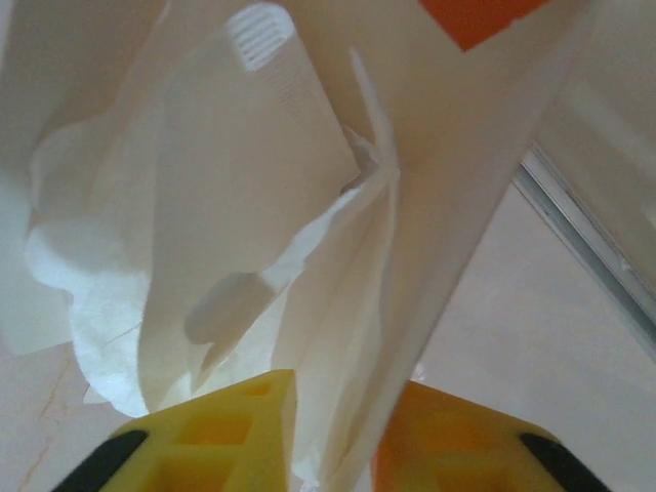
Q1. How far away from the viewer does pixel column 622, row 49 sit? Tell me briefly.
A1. Pixel column 622, row 49 sits about 15.9 centimetres away.

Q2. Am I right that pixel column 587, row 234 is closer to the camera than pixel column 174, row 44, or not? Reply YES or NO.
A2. NO.

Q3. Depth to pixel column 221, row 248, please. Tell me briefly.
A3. Looks like 14.4 centimetres.

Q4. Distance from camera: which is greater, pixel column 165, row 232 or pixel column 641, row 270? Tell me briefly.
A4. Pixel column 641, row 270 is the farther one.

